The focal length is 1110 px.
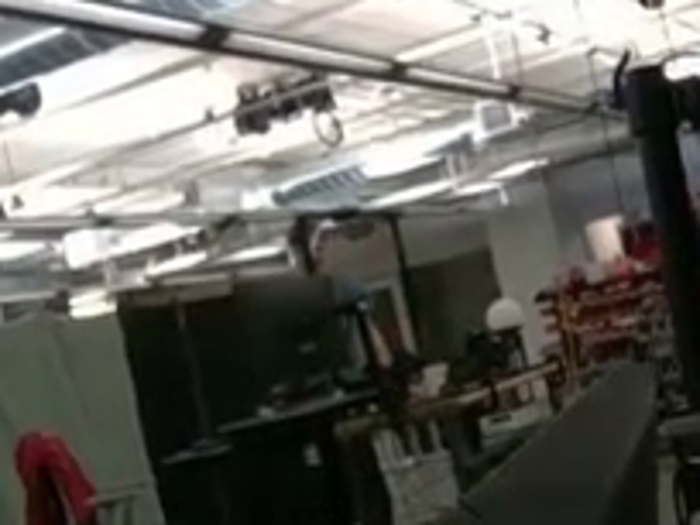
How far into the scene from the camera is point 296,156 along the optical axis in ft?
18.509

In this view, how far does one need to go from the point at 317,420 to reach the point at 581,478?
14.412 feet

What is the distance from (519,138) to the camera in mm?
5422

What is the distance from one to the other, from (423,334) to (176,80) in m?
1.691

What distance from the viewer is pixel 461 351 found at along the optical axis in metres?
5.173

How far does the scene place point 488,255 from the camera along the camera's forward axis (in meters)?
5.335

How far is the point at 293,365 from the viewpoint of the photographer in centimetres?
490.1

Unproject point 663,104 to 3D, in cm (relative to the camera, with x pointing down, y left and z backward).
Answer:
(-17.6, -34.7, -120.0)

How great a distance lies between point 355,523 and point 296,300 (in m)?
1.022

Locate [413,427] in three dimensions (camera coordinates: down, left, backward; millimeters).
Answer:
(676, -279, -4699)

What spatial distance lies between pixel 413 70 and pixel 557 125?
2.494 feet

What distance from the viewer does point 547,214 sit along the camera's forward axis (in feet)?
17.329

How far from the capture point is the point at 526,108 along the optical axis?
543.9cm

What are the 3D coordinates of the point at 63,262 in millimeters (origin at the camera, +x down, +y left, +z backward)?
(-8, 1252, -5635)

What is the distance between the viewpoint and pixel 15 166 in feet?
18.590

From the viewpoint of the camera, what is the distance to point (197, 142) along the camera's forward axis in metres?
5.718
